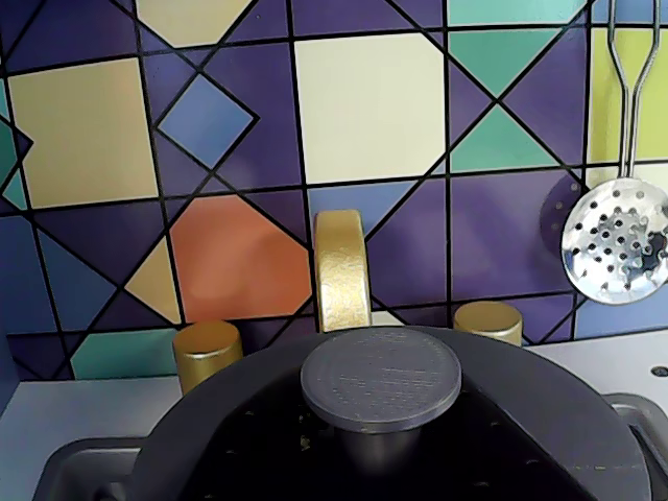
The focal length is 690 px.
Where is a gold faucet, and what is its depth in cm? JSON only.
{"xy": [342, 269], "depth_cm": 23.0}
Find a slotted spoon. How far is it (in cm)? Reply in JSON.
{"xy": [616, 239], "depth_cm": 29.7}
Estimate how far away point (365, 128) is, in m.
0.279
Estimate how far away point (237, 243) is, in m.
0.295
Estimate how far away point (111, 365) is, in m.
0.318
